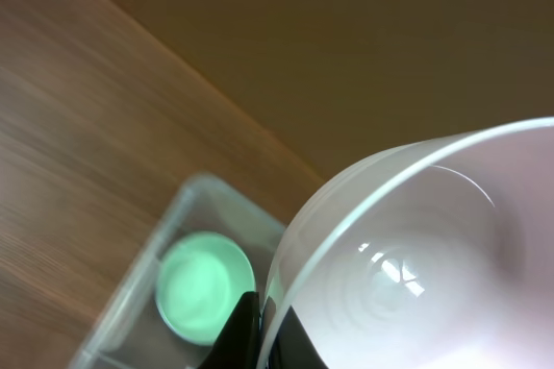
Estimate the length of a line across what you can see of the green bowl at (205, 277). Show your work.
Actual size ≈ 12.1 cm
Opposite edges: (168, 325), (233, 242)
Size in the image = √((233 − 168)² + (325 − 242)²) = 105 px
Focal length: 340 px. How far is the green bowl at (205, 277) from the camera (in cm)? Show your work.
Depth = focal length × actual size / size in the image = 340 × 12.1 / 105 = 39.2 cm
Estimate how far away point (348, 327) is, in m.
0.139
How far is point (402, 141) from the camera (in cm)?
49.5
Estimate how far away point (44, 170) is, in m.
0.386
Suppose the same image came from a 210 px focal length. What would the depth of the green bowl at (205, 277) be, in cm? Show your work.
Depth = focal length × actual size / size in the image = 210 × 12.1 / 105 = 24.2 cm
